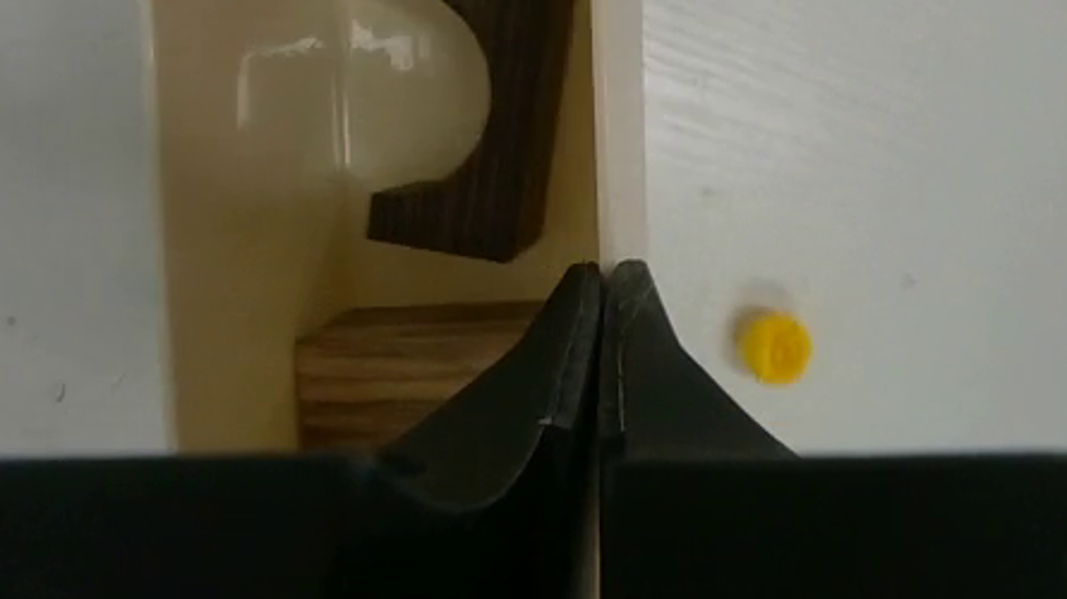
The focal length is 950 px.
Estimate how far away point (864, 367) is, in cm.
26.8
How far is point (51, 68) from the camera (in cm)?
20.3
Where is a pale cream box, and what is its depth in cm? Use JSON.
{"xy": [181, 58], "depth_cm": 15.4}
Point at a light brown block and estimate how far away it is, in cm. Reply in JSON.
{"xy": [406, 367], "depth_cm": 17.3}
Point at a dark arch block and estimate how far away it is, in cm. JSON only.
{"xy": [502, 97], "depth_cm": 18.4}
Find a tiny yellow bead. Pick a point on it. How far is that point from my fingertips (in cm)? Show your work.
Where the fingertips would meet: pixel (611, 283), depth ≈ 14.9 cm
Tiny yellow bead: pixel (773, 343), depth ≈ 25.2 cm
Ahead = object depth − fingertip depth = 25.2 − 14.9 = 10.3 cm
Right of the fingertips ≈ 3.9 cm
Down from the fingertips ≈ 2.9 cm
Distance = √(ahead² + right² + down²) = √(10.3² + 3.9² + 2.9²) = 11.4 cm
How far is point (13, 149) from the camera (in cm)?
20.3
